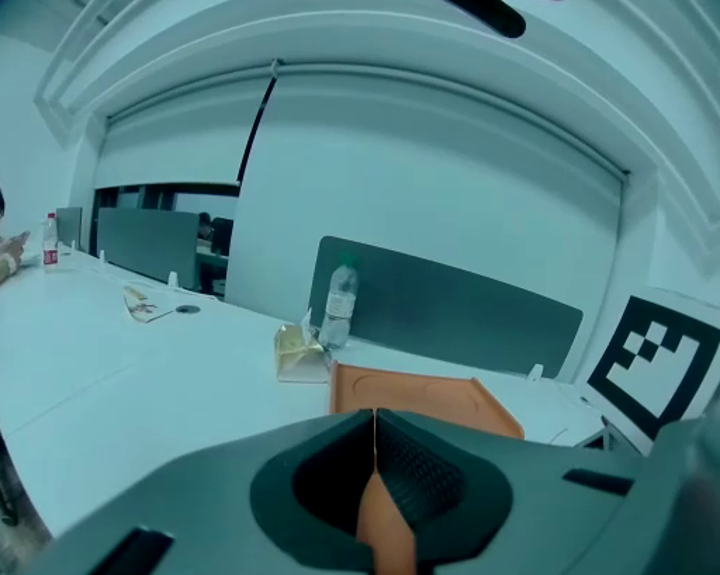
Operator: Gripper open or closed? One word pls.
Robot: Closed
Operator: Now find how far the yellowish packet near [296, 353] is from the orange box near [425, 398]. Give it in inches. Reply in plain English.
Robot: That's roughly 8.8 in.
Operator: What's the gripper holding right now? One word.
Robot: Nothing
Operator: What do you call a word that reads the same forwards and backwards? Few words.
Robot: A palindrome
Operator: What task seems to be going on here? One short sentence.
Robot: The gripper is over a table with a tray, a tissue pack and a bottle, but the exact task isn't clear yet.
